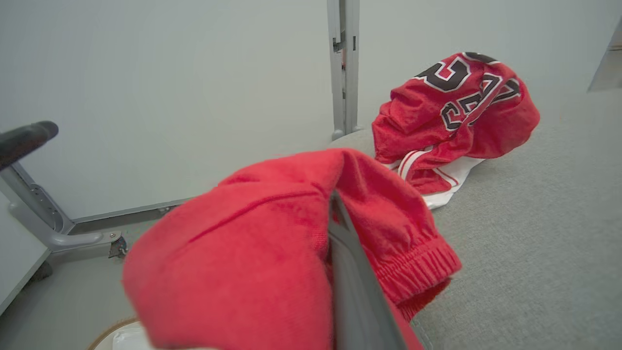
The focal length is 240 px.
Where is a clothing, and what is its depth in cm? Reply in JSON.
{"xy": [460, 113], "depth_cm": 25.4}
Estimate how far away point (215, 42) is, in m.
0.58
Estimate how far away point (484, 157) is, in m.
0.28
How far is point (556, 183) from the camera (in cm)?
25.4
